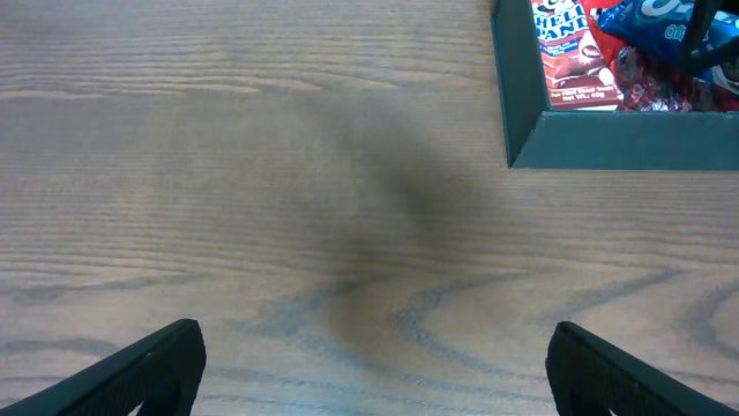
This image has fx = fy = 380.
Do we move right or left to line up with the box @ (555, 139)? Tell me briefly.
Relative to the end effector, the box @ (555, 139) falls on the right.
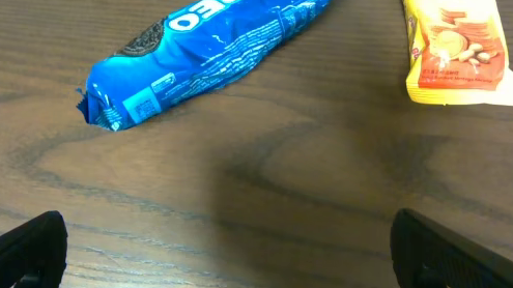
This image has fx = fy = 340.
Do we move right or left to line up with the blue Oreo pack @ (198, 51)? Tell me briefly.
Relative to the end effector, the blue Oreo pack @ (198, 51) falls on the left.
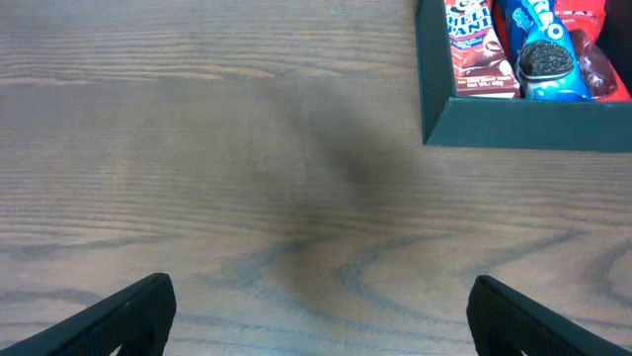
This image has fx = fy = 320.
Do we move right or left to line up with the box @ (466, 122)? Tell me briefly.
Relative to the end effector, the box @ (466, 122) falls on the right.
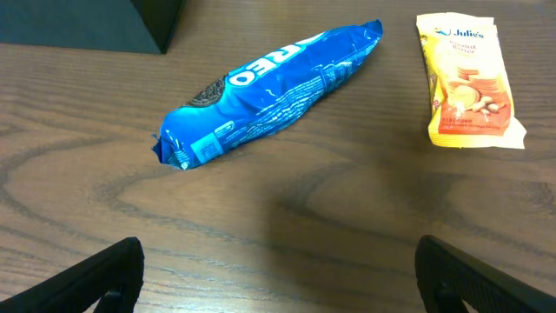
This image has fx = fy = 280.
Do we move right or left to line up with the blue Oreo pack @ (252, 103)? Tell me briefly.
Relative to the end effector, the blue Oreo pack @ (252, 103) falls on the left.
